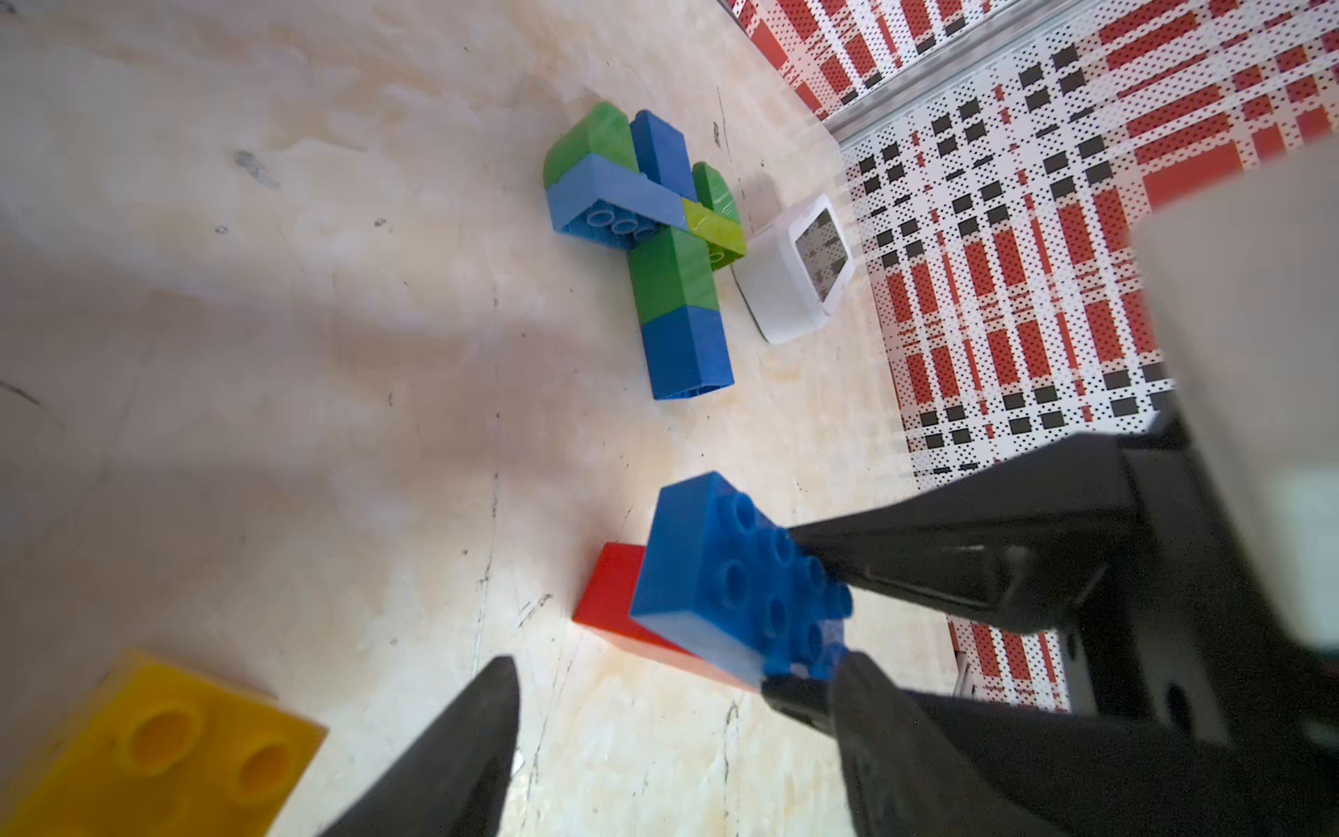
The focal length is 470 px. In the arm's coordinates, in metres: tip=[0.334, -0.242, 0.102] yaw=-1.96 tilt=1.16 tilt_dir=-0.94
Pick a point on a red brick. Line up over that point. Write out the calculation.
Red brick: at (609, 590)
Where the gripper would land: (458, 667)
Error right in the picture ≈ 0.049 m
Error up in the picture ≈ 0.025 m
Picture right, in the arm's axes = (cos(yaw), sin(yaw)) = (cos(-1.96), sin(-1.96)) = (-0.379, -0.925)
Picture up, in the arm's axes = (-sin(yaw), cos(yaw)) = (0.925, -0.379)
Move = error right * picture right + error up * picture up = 0.049 * (-0.379, -0.925) + 0.025 * (0.925, -0.379) = (0.005, -0.055) m
Target = tip + move = (0.334, -0.242) + (0.005, -0.055) = (0.339, -0.297) m
Distance to move = sqrt(0.005^2 + (-0.055)^2) = 0.055 m
Lined up before moving (within 0.02 m)? 0.055 >= 0.02, so no
